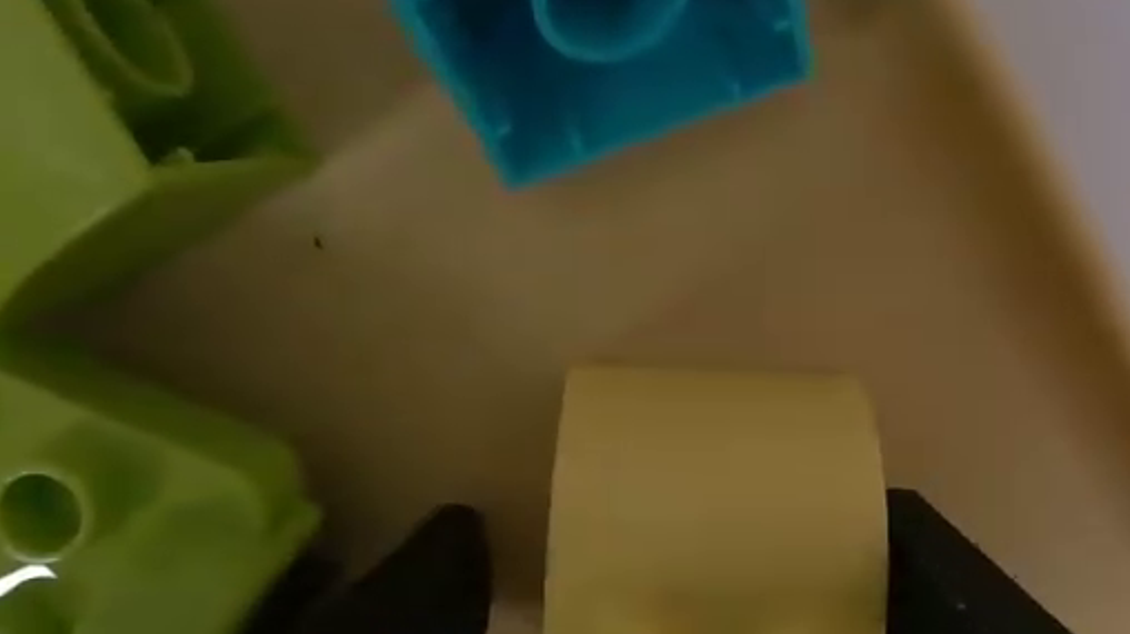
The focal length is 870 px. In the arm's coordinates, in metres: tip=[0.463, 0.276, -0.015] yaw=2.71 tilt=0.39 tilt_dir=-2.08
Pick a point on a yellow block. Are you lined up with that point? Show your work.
Yellow block: at (717, 543)
Going straight down, the gripper lands at: (681, 546)
Error right in the image ≈ 0.003 m
Error up in the image ≈ 0.006 m
Image right, in the arm's axes = (cos(yaw), sin(yaw)) = (cos(2.71), sin(2.71)) = (-0.908, 0.418)
Image up, in the arm's axes = (-sin(yaw), cos(yaw)) = (-0.418, -0.908)
Move = error right * image right + error up * image up = 0.003 * (-0.908, 0.418) + 0.006 * (-0.418, -0.908) = (-0.005, -0.004) m
New position = tip + move = (0.463, 0.276) + (-0.005, -0.004) = (0.458, 0.272) m
Length of the move = sqrt((-0.005)^2 + (-0.004)^2) = 0.006 m
Lined up (within 0.02 m)? 0.006 < 0.02, so yes
